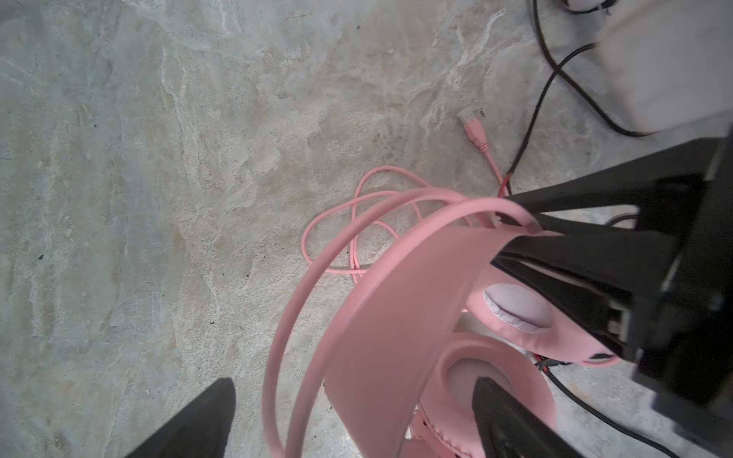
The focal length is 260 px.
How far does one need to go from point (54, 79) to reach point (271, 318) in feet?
1.255

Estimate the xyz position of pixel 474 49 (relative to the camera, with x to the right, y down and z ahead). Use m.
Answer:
(0.144, -0.217, 0.306)

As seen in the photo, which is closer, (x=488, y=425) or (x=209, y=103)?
(x=488, y=425)

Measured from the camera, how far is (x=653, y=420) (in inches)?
9.90

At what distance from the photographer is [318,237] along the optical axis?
11.04 inches

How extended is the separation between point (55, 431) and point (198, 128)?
1.088 feet

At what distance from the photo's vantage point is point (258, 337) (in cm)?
26.8

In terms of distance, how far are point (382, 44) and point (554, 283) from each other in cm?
31.0

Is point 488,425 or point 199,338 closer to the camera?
point 488,425

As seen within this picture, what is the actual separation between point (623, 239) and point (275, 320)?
0.264 metres

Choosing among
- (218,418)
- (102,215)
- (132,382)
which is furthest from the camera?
(102,215)

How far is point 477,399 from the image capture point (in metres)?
0.090

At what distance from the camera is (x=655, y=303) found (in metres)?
0.087

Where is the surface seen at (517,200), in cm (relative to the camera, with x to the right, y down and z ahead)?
(8.7, -2.1, 13.6)

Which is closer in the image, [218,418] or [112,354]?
[218,418]

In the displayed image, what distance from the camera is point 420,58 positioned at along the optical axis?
1.003 ft

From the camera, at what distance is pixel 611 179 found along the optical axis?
106 millimetres

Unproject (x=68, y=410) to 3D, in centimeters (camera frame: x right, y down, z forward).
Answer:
(-29.5, 16.0, 26.2)

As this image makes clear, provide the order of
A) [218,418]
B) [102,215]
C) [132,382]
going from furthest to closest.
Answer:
[102,215] > [132,382] > [218,418]

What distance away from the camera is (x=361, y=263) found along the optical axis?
0.276 meters

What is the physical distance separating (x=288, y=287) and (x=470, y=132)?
0.839ft

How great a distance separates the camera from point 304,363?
0.866 ft
